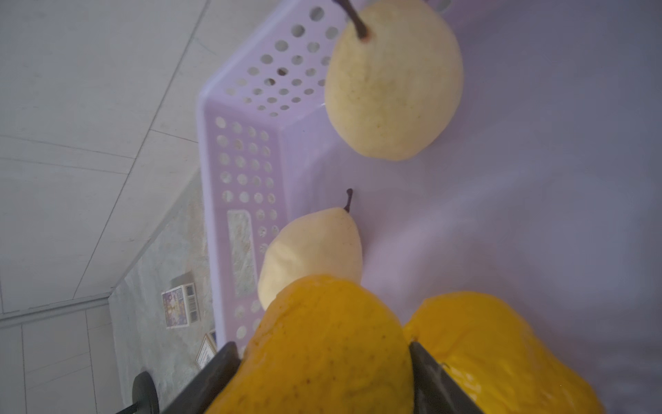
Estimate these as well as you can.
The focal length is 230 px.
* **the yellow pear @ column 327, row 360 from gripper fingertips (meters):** 0.028
